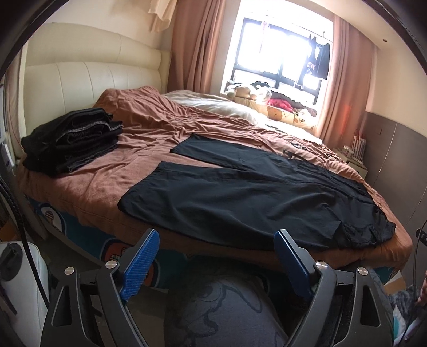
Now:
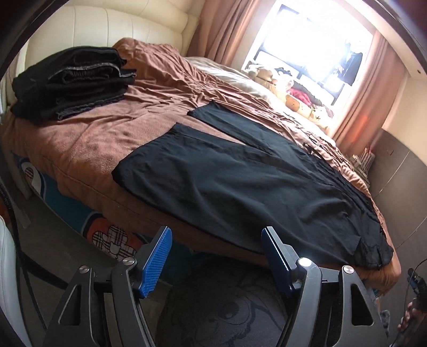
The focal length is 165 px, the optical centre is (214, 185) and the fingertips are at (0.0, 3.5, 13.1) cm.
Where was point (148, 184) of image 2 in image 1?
[141, 209]
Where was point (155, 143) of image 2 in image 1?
[145, 181]
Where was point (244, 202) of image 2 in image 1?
[213, 212]
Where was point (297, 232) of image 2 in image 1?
[262, 228]
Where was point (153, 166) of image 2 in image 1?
[144, 197]
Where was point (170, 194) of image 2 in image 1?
[156, 213]
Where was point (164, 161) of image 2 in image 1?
[151, 192]
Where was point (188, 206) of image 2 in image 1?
[169, 219]
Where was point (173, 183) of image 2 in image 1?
[157, 206]
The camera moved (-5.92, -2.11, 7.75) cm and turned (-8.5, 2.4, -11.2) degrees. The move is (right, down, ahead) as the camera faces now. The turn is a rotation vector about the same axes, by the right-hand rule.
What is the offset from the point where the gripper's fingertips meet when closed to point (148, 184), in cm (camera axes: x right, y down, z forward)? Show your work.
Same point in image 1: (141, 209)
Lens distortion: too large to triangulate
Estimated depth: about 16.5 cm
Right of the camera: about -6.9 cm
Down from the camera: about 0.0 cm
Offset = (right, down, depth) - fingertips = (-6.9, 0.0, 16.5) - (0.0, 3.5, 13.1) = (-6.9, -3.5, 3.4) cm
Between the fingers? no
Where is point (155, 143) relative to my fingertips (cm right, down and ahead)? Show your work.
Same point in image 1: (145, 181)
Lens distortion: too large to triangulate
Estimated depth: about 23.5 cm
Right of the camera: about -8.9 cm
Down from the camera: about -6.4 cm
Offset = (right, down, depth) - fingertips = (-8.9, -6.4, 23.5) - (0.0, 3.5, 13.1) = (-8.9, -9.9, 10.4) cm
Between the fingers? no
